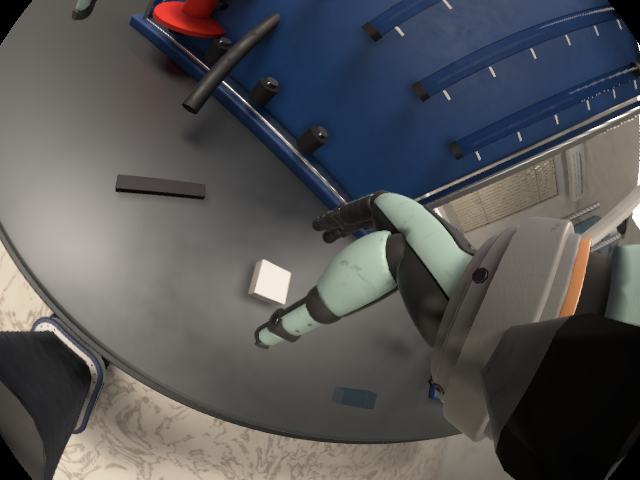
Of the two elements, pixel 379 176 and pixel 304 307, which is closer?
pixel 304 307

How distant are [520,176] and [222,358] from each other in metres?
5.333

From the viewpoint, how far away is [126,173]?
0.358 meters

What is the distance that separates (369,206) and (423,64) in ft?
1.980

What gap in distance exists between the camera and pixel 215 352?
0.397 m

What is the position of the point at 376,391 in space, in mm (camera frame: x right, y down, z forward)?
(210, 563, 690)

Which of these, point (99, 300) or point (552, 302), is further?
point (99, 300)

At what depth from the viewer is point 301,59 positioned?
0.514 metres

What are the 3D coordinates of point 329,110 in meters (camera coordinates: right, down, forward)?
(0.029, -0.401, 0.620)

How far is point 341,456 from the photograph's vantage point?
1334 mm

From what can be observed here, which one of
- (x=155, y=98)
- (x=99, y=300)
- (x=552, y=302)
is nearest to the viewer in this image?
(x=552, y=302)

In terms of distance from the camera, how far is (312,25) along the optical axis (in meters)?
0.426

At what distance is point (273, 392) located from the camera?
447mm

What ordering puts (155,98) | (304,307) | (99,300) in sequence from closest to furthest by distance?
1. (304,307)
2. (99,300)
3. (155,98)

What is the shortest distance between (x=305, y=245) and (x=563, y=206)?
6.468 metres

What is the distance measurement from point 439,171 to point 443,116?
19.0 centimetres

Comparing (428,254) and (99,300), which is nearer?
(428,254)

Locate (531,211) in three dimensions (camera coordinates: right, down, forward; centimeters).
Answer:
(501.1, -67.5, 365.1)

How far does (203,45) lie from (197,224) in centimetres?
65.9

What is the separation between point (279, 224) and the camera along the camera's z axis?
25.21 inches

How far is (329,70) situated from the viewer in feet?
1.719

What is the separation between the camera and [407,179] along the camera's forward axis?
716mm

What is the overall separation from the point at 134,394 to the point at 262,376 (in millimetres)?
969
